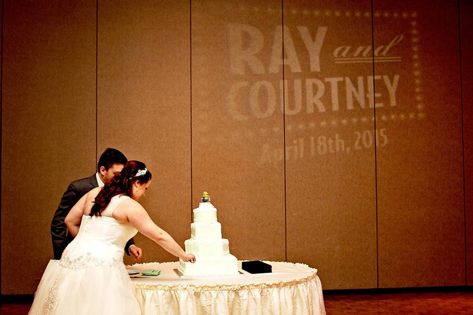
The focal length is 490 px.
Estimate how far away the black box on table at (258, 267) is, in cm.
345.7
